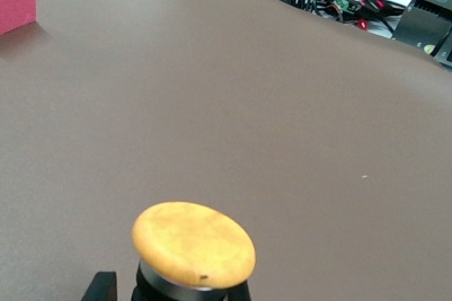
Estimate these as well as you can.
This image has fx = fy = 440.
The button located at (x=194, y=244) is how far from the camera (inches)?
4.9 inches.
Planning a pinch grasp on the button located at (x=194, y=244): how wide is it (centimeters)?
3.7 centimeters.
